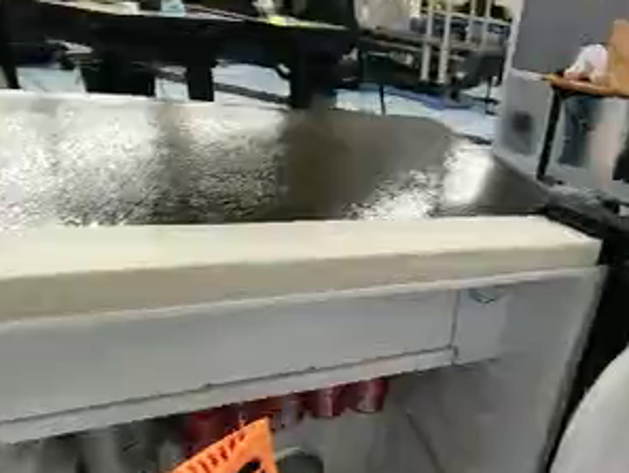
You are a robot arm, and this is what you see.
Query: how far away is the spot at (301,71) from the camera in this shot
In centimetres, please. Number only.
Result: 260.1
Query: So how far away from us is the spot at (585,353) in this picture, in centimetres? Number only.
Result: 34.9
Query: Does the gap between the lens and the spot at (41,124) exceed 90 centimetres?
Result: No
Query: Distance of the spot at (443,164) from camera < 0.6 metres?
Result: Yes
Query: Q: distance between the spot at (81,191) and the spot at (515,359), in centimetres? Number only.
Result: 34.2
